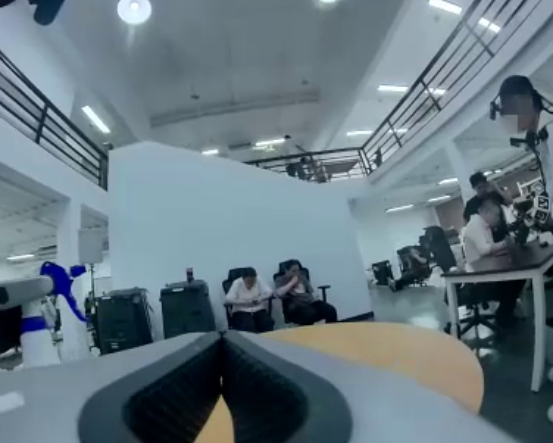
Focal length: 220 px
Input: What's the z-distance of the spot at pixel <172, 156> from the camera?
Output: 2.74 meters.
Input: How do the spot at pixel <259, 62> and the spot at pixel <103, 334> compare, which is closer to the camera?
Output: The spot at pixel <103, 334>.
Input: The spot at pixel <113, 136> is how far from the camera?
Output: 3.52 meters.
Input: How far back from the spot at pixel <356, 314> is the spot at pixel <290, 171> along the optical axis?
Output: 1.44 meters.
